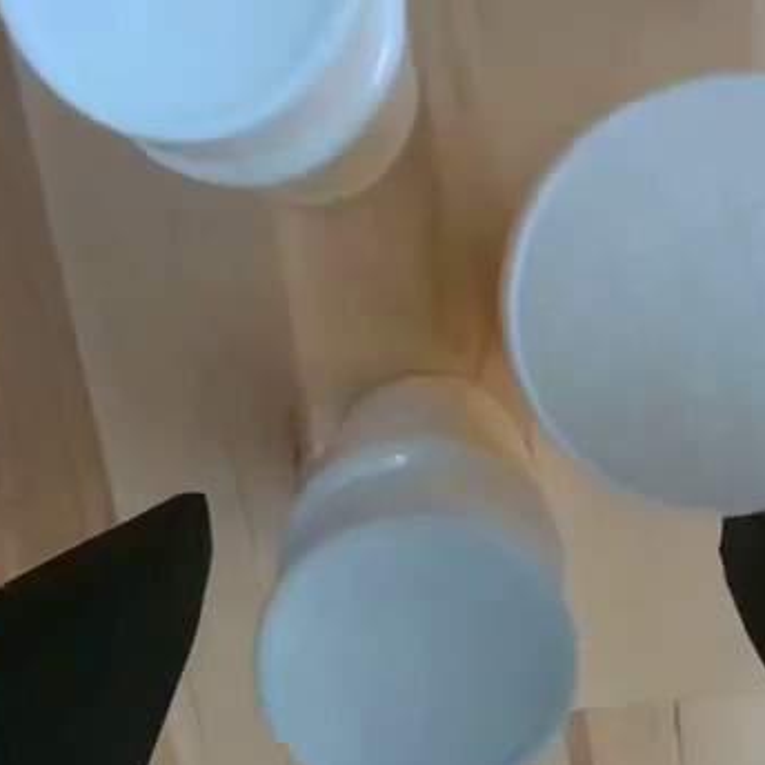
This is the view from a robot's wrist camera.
> If the pale pill bottle seen at <254, 85> and the white cap seen at <730, 274> were both pushed rightward across the camera's view, which of the pale pill bottle seen at <254, 85> or the white cap seen at <730, 274> would be in the lead?
The white cap
> Which way would a fan aimed from the white cap seen at <730, 274> at the pale pill bottle seen at <254, 85> push the air, right or left as seen by the camera?
Left
> If the items were numbered upward starting from the bottom of the picture, which of the pale pill bottle seen at <254, 85> or the white cap seen at <730, 274> gets the smaller number?
The white cap
> In image coordinates where y increases downward, which object has the smaller y value: the pale pill bottle seen at <254, 85> or the white cap seen at <730, 274>?
The pale pill bottle
